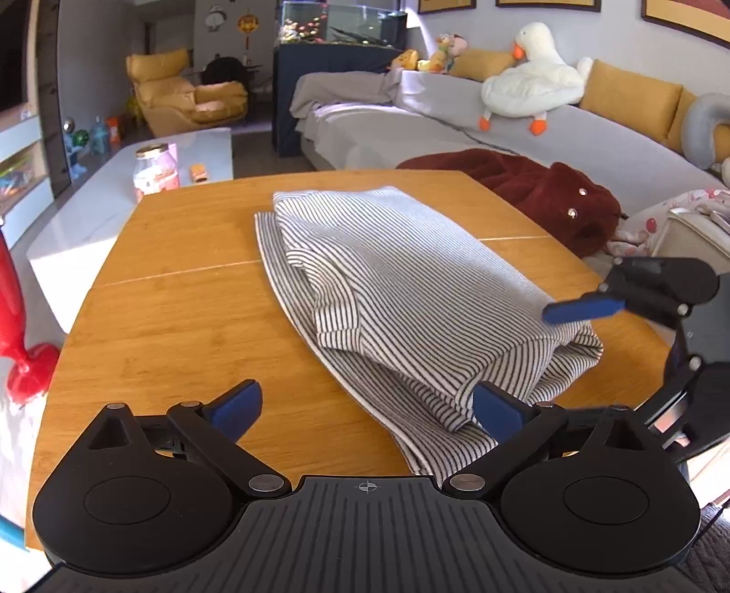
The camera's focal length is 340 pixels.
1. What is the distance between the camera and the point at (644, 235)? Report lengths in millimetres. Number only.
503
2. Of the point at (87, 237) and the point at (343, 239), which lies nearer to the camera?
point at (343, 239)
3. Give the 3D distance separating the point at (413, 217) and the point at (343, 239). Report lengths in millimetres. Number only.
88
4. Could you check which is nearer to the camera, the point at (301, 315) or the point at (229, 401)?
point at (229, 401)
